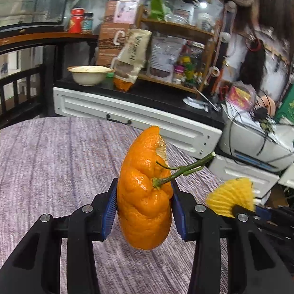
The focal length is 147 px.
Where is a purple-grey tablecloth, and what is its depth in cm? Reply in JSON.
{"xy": [36, 162], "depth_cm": 23.9}
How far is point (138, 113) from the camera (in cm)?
54.7
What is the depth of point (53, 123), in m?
0.358
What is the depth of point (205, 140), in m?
0.524
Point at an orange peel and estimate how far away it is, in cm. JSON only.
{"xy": [143, 198], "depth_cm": 8.9}
